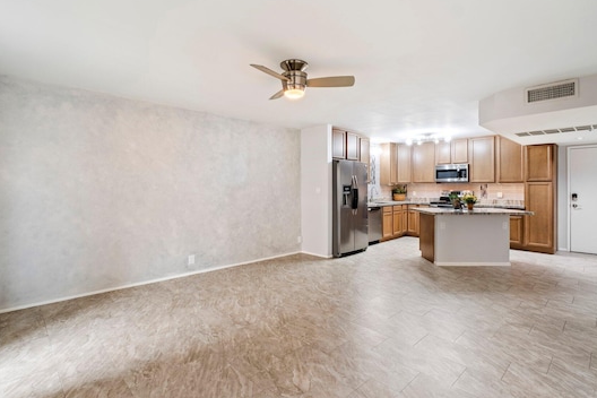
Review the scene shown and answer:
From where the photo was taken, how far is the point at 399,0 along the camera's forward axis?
73.5 inches

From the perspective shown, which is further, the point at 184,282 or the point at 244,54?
the point at 184,282

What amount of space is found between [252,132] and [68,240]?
308 cm

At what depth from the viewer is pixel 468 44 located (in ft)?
8.02

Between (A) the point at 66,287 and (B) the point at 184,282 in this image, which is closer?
(A) the point at 66,287

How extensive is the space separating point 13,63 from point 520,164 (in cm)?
820

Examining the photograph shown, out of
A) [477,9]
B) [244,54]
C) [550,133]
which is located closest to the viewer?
[477,9]

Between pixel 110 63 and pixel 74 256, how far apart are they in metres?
2.28

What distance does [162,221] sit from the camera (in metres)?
4.19

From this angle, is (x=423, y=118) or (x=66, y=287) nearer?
(x=66, y=287)

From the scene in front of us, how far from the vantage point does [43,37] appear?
229cm

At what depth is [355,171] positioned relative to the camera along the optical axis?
5846 millimetres

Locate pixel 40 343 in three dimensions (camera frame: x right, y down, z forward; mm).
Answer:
(-2237, 1241, 2555)

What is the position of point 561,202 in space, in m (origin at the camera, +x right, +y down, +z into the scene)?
(5.46, 0.07, 6.22)

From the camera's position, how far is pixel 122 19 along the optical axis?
205 cm

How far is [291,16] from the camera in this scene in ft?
6.63

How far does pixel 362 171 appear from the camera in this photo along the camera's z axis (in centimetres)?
601

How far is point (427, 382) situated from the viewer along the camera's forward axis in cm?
206

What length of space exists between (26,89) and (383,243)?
6641mm

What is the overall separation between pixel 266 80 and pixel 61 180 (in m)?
2.66

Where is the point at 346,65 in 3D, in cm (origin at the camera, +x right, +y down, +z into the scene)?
(47, -131, 284)

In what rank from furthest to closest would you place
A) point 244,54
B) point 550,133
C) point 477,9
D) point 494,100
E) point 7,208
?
point 550,133 > point 494,100 > point 7,208 > point 244,54 > point 477,9

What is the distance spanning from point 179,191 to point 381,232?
15.3 ft
